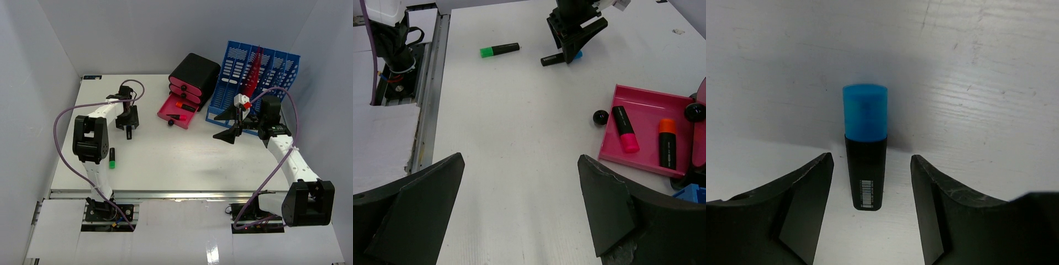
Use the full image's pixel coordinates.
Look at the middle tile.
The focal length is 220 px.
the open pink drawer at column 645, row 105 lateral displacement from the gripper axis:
25 cm right
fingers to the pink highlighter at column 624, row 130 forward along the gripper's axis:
18 cm
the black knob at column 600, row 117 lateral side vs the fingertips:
right
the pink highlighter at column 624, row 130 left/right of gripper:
right
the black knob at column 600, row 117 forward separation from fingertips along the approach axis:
21 cm
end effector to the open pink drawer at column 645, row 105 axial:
25 cm
